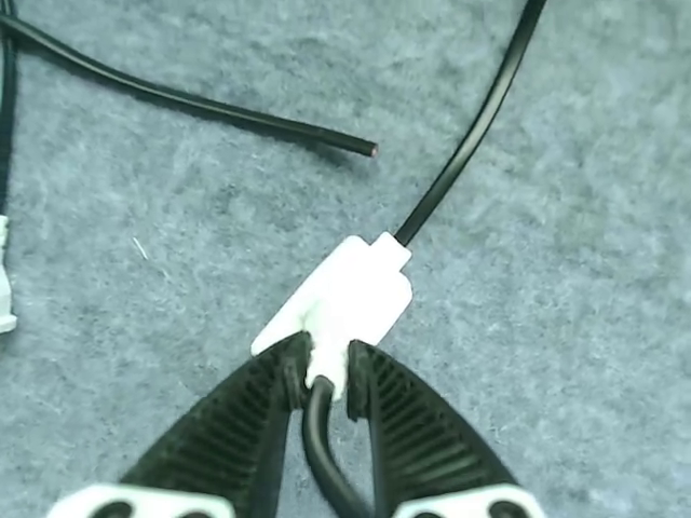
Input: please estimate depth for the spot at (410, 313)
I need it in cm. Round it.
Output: Approximately 16 centimetres.
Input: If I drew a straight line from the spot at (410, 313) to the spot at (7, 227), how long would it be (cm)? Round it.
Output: About 14 centimetres apart.
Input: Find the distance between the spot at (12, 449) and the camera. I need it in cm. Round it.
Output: Roughly 18 centimetres.
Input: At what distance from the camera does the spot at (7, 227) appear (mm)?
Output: The spot at (7, 227) sits about 162 millimetres away.
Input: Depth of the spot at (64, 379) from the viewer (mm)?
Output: Close to 172 millimetres.
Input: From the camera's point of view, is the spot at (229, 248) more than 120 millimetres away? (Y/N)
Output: Y
